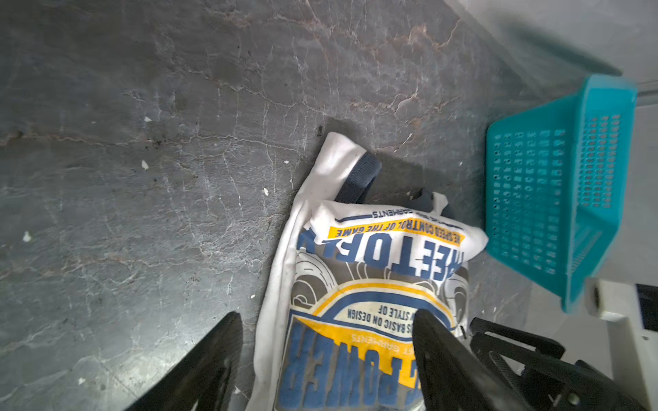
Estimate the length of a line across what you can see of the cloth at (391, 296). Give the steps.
Physical span: about 17.1 cm
Opposite edges: (271, 266), (466, 316)
Span in pixels = sqrt((466 - 271)^2 + (316 - 266)^2) = 201 px
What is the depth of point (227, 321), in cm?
8.3
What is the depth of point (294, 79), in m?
0.175
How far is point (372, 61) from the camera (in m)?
0.213
